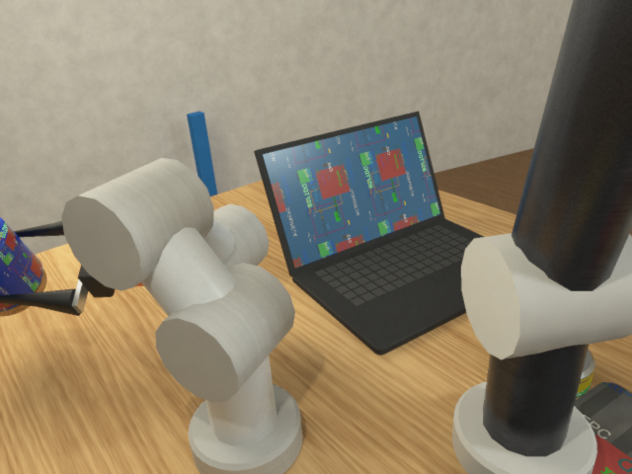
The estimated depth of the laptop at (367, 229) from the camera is 845 mm.
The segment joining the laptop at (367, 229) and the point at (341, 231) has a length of 52 mm.
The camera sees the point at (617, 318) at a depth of 364 mm.
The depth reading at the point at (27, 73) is 2055 mm.
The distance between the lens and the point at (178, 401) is 576 mm.
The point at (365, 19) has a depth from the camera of 2596 mm.
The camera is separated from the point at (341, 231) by 821 mm.
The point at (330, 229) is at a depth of 811 mm.
